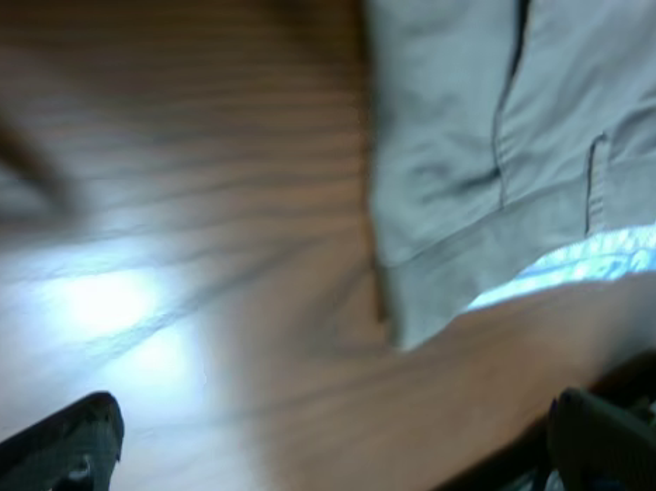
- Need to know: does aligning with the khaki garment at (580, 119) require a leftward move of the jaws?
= no
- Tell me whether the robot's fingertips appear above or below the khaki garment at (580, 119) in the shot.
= below
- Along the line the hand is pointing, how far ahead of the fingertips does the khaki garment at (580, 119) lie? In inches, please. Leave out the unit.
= 5.7
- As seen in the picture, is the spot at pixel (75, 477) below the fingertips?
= yes
